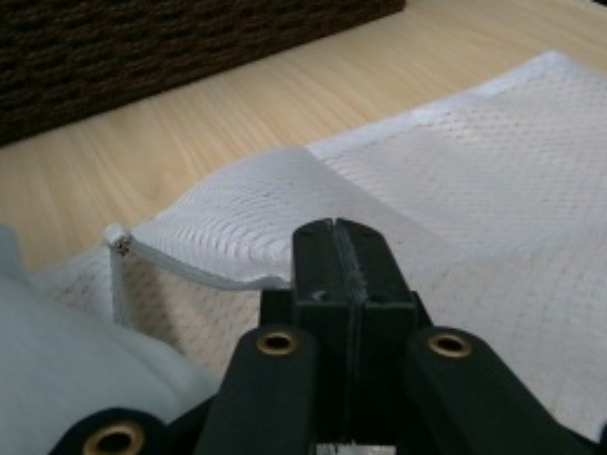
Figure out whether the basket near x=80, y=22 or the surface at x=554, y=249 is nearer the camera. surface at x=554, y=249
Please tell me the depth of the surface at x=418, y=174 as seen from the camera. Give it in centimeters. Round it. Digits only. 27
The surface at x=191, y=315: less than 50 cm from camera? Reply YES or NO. YES
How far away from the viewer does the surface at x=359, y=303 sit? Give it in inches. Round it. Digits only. 3
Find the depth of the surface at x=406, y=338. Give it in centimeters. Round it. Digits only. 8
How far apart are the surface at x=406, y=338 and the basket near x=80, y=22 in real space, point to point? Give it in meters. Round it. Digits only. 0.29
